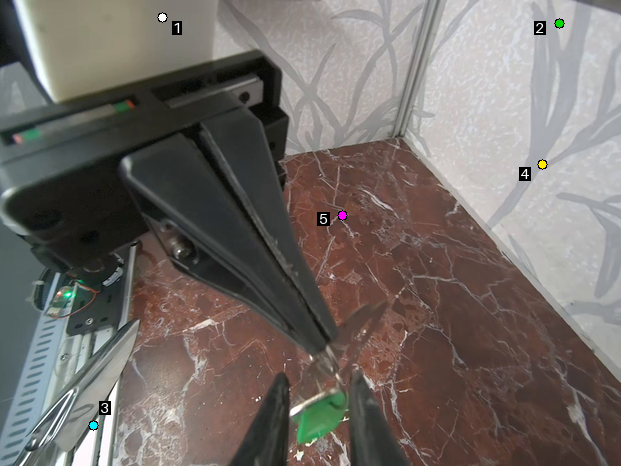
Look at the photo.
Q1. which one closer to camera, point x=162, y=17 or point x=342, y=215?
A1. Point x=162, y=17 sits closer.

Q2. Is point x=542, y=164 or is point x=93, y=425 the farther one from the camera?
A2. Point x=542, y=164 is farther.

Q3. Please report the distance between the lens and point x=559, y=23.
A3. It's roughly 0.412 meters from the lens.

